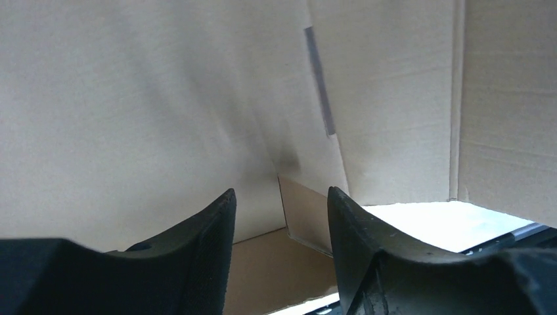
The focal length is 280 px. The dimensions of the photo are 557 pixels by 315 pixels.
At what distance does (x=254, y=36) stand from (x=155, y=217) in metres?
0.135

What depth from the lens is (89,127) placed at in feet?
0.529

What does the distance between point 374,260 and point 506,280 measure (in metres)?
0.039

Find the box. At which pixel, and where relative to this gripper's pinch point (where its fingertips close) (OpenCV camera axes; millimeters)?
(131,98), offset (-86, -53, 11)

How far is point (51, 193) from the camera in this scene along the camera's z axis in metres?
0.172

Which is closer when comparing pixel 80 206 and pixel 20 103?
pixel 20 103

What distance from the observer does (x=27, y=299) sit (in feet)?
0.103

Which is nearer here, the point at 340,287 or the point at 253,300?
the point at 340,287

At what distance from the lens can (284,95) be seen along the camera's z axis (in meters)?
0.178

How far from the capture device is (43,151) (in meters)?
0.161

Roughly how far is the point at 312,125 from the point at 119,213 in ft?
0.463

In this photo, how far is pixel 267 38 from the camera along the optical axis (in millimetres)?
162

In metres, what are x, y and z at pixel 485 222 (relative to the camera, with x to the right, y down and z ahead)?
(0.197, 0.064, 0.273)

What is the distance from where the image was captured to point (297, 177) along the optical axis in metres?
0.205

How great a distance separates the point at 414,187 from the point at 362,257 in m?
0.110

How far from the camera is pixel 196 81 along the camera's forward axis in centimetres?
16.3

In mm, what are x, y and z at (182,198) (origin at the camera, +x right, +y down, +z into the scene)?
(-69, 28, 192)

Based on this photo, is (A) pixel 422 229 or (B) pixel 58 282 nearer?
(B) pixel 58 282
